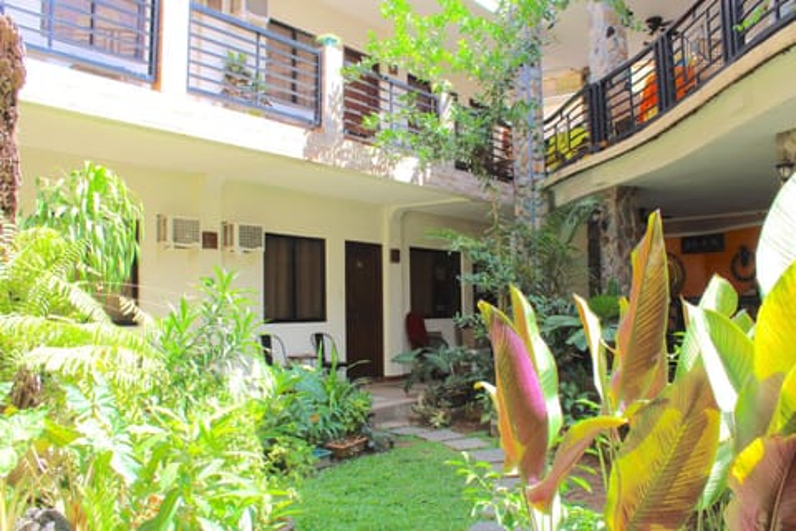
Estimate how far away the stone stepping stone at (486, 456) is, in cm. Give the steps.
Opposite edges: (469, 453), (503, 456)
Real size ≈ 33.6 cm
Size in pixels = √((503 - 469)² + (456 - 453)²) = 34 px
Focal length ≈ 610 px
Distance from the camera = focal length · real size / size in pixels = 610 · 33.6 / 34 = 602.8 cm
